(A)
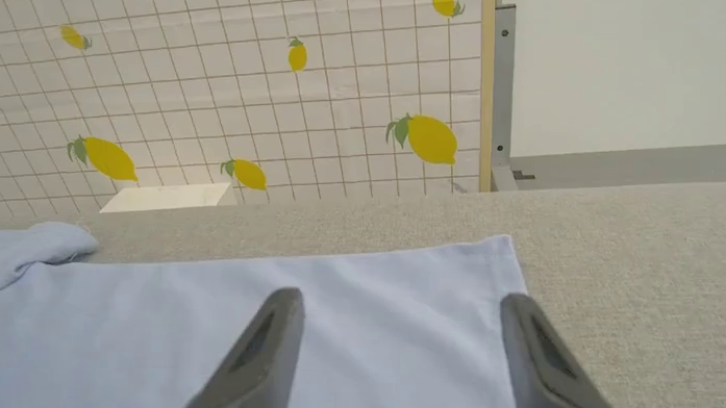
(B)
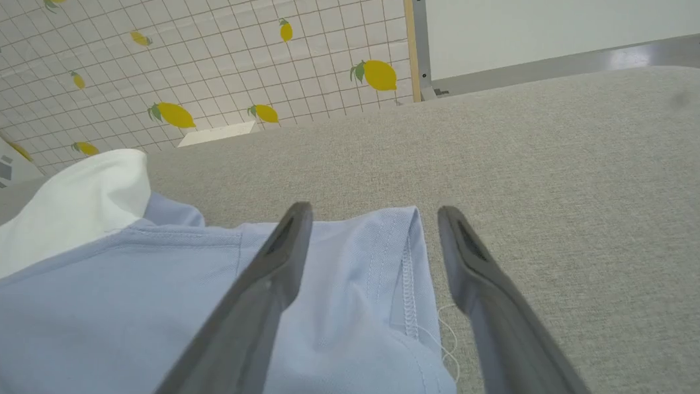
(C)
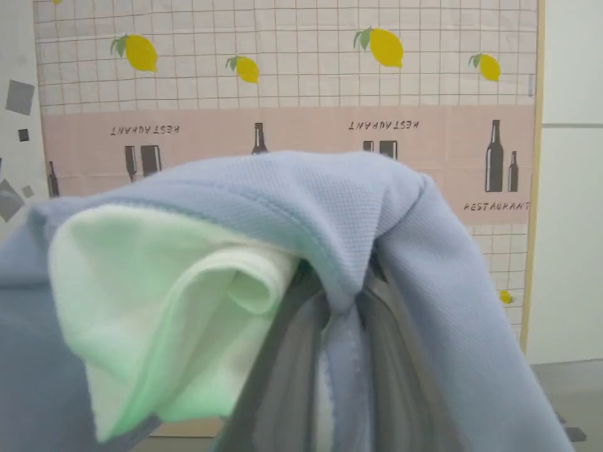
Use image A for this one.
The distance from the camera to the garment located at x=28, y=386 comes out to 0.256 m.
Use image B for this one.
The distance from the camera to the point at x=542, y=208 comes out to 0.221 m.
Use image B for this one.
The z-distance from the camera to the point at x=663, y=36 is 0.914 m.
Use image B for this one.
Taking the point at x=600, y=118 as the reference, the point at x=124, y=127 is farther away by 0.691 m.
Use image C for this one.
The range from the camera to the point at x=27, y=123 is 0.842 m.
